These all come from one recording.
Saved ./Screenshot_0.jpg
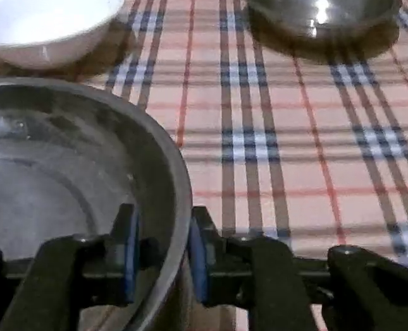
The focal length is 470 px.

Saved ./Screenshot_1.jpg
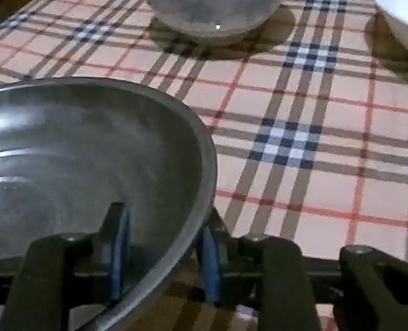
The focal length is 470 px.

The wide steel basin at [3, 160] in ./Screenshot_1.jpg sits 22 cm from the camera.
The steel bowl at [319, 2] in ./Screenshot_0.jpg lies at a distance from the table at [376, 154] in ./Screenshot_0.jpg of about 24 cm.
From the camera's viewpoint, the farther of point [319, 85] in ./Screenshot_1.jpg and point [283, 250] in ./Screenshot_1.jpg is point [319, 85] in ./Screenshot_1.jpg.
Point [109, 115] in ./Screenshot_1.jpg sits 21 cm from the camera.
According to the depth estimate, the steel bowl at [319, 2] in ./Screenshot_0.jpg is 49 cm from the camera.
